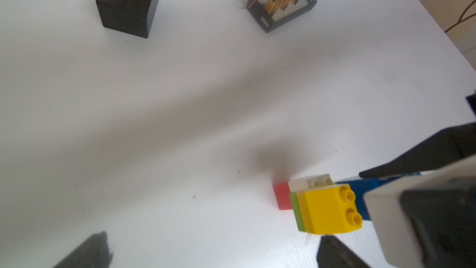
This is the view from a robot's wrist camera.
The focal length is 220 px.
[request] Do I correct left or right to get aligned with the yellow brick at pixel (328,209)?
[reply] right
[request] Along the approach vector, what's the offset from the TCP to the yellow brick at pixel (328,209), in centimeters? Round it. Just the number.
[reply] 6
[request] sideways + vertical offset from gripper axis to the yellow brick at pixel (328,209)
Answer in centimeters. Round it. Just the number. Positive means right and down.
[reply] 9, 5
